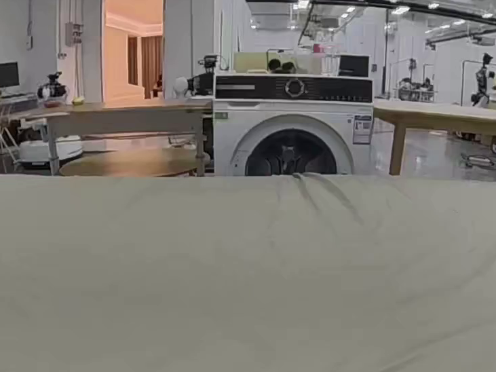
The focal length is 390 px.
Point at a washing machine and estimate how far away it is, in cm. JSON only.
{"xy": [273, 121], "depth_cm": 135.3}
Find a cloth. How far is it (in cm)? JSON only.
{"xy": [459, 316], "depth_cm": 39.8}
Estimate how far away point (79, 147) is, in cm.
374.5
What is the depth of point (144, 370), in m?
0.32
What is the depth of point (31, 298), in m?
0.41
